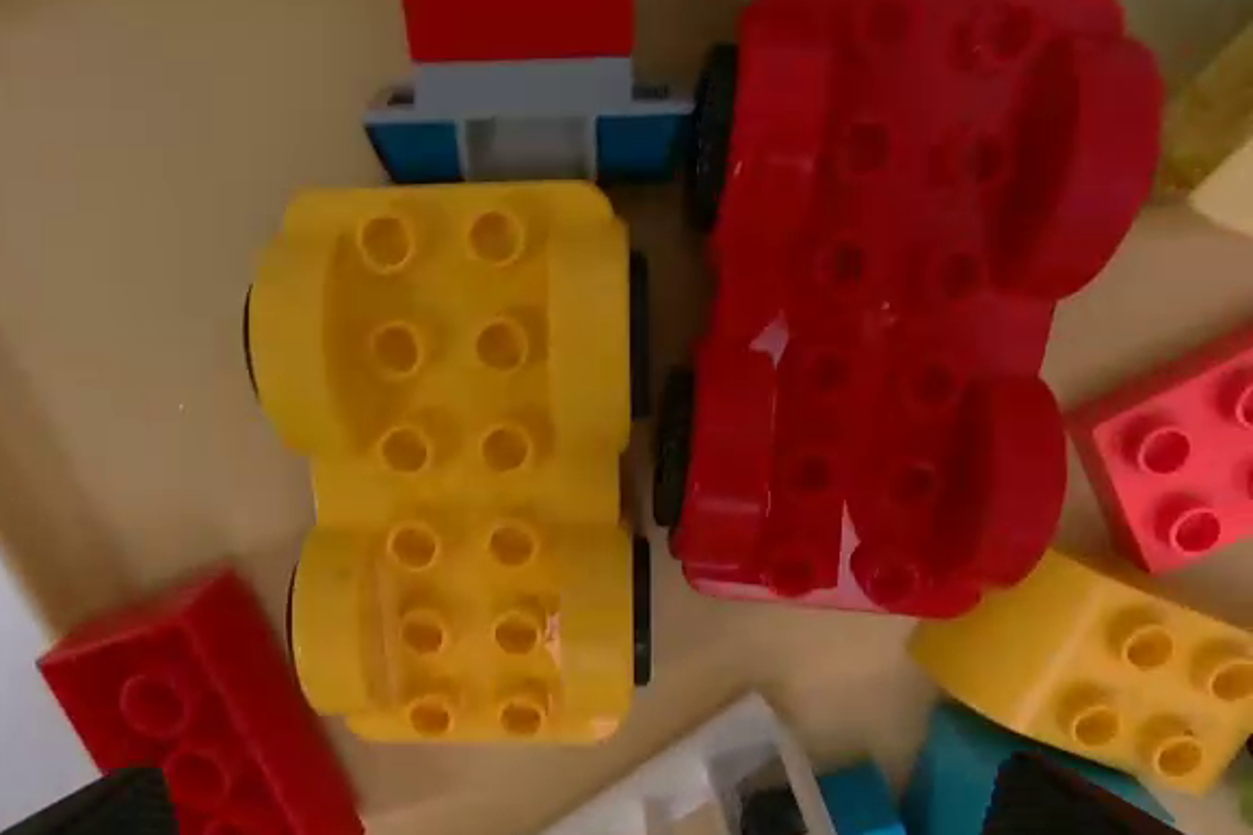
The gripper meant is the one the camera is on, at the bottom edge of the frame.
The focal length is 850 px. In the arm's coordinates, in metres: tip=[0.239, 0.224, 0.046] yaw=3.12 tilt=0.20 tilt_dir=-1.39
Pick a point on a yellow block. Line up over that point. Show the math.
Yellow block: at (1083, 663)
Going straight down, the gripper lands at: (593, 649)
Error right in the image ≈ 0.085 m
Error up in the image ≈ -0.008 m
Image right, in the arm's axes = (cos(yaw), sin(yaw)) = (cos(3.12), sin(3.12)) = (-1.000, 0.022)
Image up, in the arm's axes = (-sin(yaw), cos(yaw)) = (-0.022, -1.000)
Move = error right × image right + error up × image up = 0.085 × (-1.000, 0.022) + (-0.008) × (-0.022, -1.000) = (-0.085, 0.010) m
New position = tip + move = (0.239, 0.224) + (-0.085, 0.010) = (0.154, 0.234) m
Distance to move = √((-0.085)² + 0.010²) = 0.086 m
Lined up already (within 0.02 m)? 0.086 ≥ 0.02, so no
